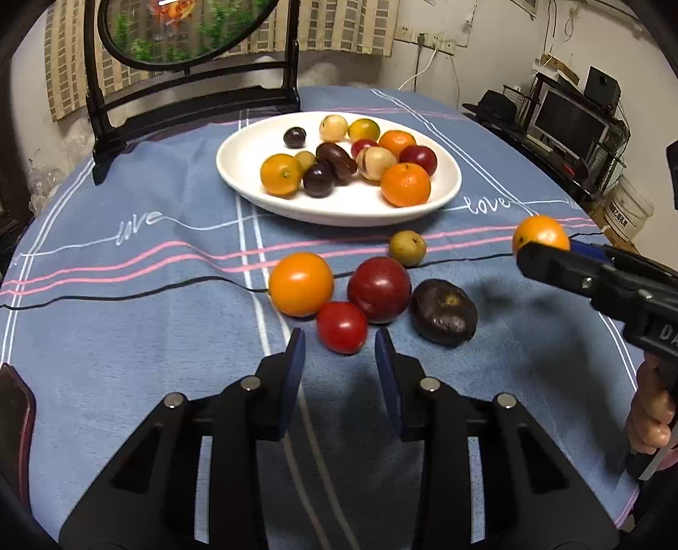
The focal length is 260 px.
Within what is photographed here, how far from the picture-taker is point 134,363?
11.7cm

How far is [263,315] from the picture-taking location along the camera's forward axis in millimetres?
145

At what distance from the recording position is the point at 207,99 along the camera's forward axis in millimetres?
313

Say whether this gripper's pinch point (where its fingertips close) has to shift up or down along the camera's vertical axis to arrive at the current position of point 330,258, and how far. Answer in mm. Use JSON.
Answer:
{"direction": "up", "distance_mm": 42}

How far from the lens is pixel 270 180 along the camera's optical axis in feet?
0.652

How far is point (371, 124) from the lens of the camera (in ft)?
0.955

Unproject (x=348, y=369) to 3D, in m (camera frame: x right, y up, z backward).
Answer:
(0.005, -0.056, -0.137)

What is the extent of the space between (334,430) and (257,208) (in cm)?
17.7

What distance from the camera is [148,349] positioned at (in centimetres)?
12.5

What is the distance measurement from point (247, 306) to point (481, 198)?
0.269 metres

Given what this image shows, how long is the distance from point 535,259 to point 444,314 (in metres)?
0.063

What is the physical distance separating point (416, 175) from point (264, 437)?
0.209 metres

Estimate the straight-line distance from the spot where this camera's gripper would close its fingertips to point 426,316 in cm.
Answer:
5.3

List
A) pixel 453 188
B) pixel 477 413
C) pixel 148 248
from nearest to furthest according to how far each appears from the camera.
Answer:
pixel 477 413, pixel 148 248, pixel 453 188

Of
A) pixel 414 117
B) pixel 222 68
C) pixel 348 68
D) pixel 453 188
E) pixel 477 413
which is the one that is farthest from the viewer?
pixel 348 68

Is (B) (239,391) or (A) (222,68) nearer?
(B) (239,391)

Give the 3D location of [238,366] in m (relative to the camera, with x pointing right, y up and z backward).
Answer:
(-0.056, -0.054, -0.130)

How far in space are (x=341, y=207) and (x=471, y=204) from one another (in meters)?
0.148

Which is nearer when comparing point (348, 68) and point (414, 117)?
point (414, 117)

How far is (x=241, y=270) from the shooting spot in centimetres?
17.3

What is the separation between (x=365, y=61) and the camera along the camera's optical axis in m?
0.835

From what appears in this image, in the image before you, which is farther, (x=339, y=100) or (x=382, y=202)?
(x=339, y=100)

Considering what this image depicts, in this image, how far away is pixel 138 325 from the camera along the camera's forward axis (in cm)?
13.4

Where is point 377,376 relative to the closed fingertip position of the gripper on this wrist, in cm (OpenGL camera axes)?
(2.2, -2.5, -0.5)

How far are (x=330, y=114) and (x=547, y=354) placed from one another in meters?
0.380

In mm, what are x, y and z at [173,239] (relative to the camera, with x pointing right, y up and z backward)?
(-124, 22, -166)

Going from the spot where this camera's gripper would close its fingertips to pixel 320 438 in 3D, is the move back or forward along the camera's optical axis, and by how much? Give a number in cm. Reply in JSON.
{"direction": "back", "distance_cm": 2.1}
